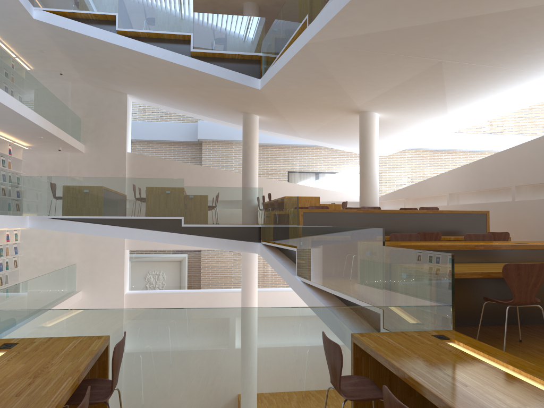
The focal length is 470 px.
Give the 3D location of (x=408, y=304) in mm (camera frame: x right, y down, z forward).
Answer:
(1157, 851, 3983)

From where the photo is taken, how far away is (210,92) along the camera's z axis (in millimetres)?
11055

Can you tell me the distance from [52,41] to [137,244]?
230 inches

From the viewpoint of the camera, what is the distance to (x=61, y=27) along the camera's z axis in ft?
30.4

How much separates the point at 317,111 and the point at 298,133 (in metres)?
2.80

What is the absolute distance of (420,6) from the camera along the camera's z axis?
5257mm

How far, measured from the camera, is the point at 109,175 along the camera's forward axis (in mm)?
13465

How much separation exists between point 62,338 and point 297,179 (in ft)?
39.1

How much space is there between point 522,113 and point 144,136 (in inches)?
394

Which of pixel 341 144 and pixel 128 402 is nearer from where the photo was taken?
pixel 128 402

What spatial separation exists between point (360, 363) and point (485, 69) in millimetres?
5696

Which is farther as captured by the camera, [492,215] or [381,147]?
[381,147]

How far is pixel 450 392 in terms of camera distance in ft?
6.96

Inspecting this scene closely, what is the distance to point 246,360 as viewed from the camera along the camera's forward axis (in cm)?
326

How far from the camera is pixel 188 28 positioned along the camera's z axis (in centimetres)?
965

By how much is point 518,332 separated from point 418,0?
354 cm

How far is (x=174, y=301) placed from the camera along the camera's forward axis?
13.7 m

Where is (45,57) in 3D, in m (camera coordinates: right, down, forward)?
(-5.47, -3.53, 11.38)

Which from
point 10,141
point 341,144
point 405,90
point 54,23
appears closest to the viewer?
point 405,90

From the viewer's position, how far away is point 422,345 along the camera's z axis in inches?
116

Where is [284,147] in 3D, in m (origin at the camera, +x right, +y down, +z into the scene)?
(0.39, -1.76, 14.66)

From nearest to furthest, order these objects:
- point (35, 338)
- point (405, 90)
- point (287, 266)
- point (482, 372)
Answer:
point (482, 372) < point (35, 338) < point (287, 266) < point (405, 90)

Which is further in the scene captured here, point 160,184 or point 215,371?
point 160,184
